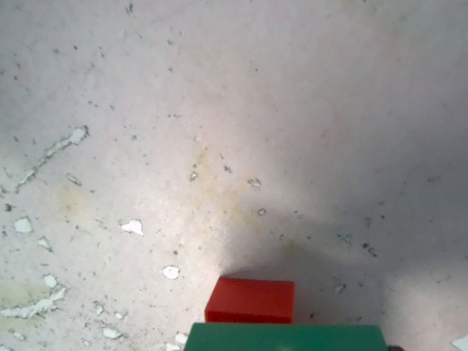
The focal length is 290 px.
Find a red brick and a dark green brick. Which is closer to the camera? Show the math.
Red brick: pixel (250, 301), depth ~ 11.0 cm
Dark green brick: pixel (281, 348), depth ~ 8.4 cm
Compare the depths: 8.4 < 11.0
Closer to the camera: dark green brick
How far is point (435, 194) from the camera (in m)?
0.10
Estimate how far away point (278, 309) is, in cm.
10.7
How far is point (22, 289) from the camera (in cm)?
13.5
